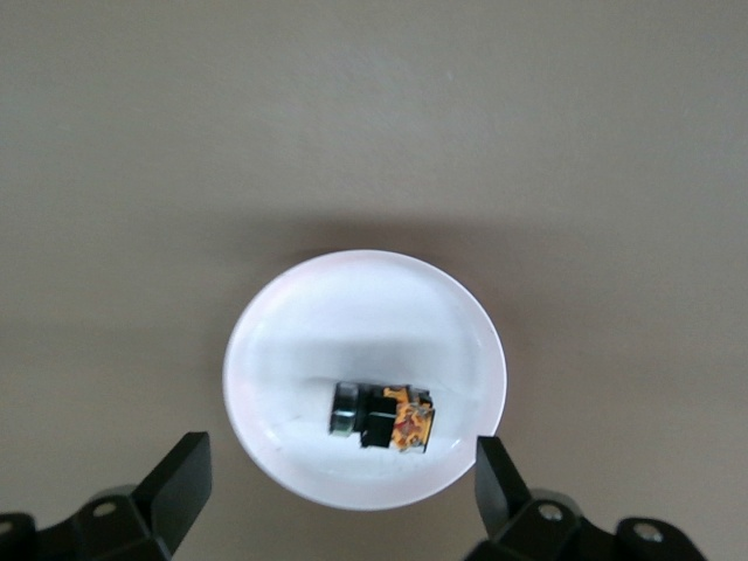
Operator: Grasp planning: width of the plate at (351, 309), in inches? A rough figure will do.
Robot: 7 inches.
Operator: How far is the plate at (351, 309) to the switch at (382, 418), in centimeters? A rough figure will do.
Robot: 7 centimeters.
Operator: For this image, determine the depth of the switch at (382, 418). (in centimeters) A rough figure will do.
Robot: 29 centimeters.
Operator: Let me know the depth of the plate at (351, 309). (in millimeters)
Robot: 304 millimeters.
